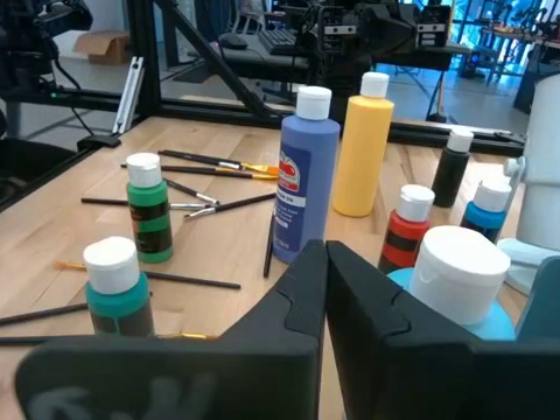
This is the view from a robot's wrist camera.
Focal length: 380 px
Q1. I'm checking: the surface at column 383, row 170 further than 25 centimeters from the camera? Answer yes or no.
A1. yes

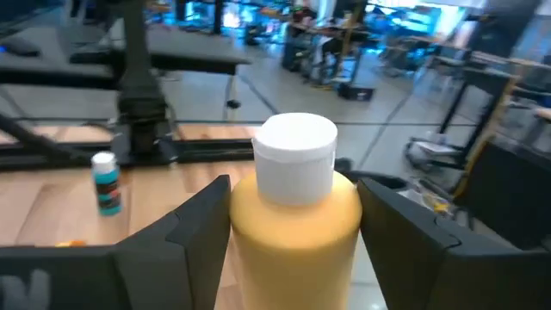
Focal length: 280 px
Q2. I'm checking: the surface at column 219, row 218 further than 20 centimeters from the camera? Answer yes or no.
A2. no

